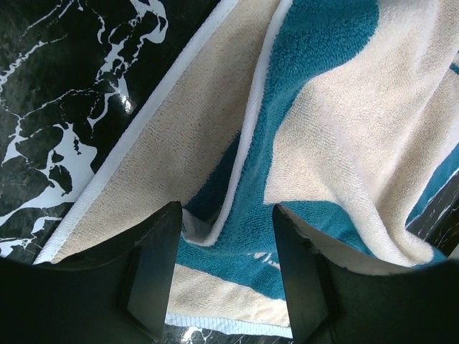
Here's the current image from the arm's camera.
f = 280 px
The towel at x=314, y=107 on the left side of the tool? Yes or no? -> no
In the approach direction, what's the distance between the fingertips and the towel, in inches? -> 2.3 inches
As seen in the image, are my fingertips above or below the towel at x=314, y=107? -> below
